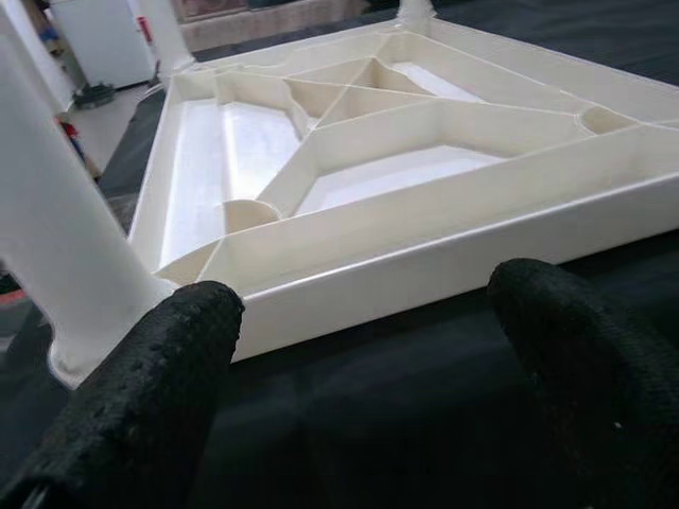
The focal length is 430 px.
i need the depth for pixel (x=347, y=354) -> The camera is 18.6 centimetres from pixel (x=347, y=354).
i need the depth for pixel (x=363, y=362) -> The camera is 18.2 centimetres from pixel (x=363, y=362).
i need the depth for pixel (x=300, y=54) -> The camera is 51.3 centimetres from pixel (x=300, y=54).
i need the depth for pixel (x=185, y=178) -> The camera is 32.3 centimetres from pixel (x=185, y=178).
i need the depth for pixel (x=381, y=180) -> The camera is 28.0 centimetres from pixel (x=381, y=180).
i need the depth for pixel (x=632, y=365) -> The camera is 6.1 centimetres from pixel (x=632, y=365).
